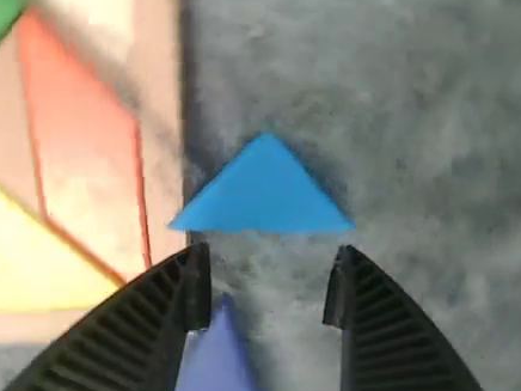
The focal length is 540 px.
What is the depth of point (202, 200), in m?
0.14
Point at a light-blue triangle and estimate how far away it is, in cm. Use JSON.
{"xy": [263, 191], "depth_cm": 13.8}
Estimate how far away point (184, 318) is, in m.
0.11
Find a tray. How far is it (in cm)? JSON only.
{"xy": [155, 34], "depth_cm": 12.9}
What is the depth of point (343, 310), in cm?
11.0
